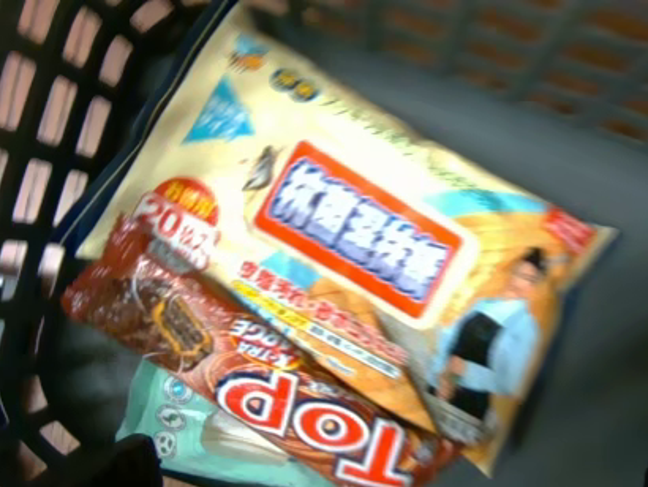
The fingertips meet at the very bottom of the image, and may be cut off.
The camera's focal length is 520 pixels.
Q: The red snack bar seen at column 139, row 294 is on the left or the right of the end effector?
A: left
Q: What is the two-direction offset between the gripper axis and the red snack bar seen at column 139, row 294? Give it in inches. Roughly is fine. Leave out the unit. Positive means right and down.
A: (-4, 1)
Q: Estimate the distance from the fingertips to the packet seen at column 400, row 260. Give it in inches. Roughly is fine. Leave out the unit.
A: 5
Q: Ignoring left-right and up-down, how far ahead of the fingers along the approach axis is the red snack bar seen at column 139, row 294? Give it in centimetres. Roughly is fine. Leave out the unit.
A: 11
